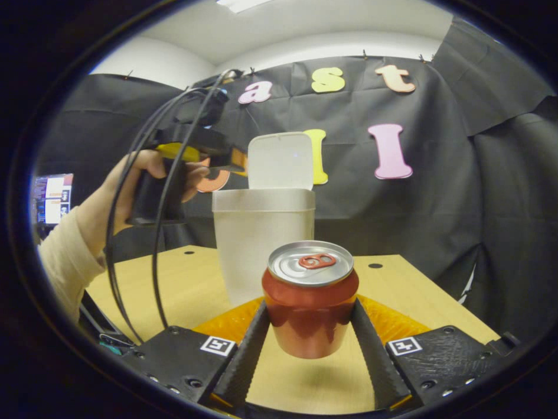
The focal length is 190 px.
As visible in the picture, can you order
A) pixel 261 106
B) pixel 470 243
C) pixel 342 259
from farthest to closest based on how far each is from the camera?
pixel 261 106
pixel 470 243
pixel 342 259

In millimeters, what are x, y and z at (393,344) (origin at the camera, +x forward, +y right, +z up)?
(51, 47, -69)

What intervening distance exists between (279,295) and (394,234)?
763 mm

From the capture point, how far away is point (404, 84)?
600 mm

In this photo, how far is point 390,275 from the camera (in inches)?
19.00

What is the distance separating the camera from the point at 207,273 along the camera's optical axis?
60.4cm

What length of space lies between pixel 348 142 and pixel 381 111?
0.258m

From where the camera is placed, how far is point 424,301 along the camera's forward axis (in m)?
0.287

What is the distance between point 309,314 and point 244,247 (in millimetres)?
286

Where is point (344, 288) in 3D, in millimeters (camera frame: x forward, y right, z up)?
(93, 35, -51)

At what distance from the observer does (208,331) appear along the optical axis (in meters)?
0.080

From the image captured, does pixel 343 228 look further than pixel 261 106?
No

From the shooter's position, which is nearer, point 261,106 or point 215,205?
point 215,205

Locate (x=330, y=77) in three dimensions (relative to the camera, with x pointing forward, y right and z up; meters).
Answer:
(0.792, 0.245, 0.863)

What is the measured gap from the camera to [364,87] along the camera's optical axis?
0.720m

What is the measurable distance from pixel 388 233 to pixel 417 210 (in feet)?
0.560

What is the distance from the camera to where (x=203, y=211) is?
3.346 ft

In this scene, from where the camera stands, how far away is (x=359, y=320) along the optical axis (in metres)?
0.092

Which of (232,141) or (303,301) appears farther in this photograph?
(232,141)

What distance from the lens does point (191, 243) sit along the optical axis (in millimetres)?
1070

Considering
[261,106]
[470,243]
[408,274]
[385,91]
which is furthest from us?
[261,106]

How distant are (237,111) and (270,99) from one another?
0.730ft

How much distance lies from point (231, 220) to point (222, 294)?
25.7cm
